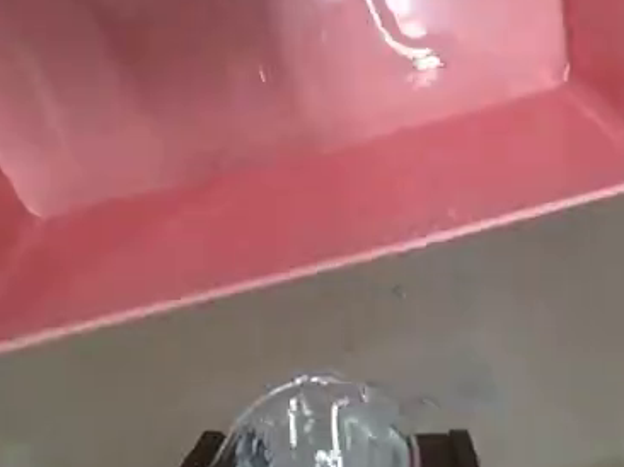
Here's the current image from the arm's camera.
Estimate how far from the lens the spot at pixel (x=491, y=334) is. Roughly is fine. 43 centimeters.
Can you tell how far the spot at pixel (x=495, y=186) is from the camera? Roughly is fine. 29 centimeters.
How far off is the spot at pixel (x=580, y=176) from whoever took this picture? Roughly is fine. 27 centimeters.
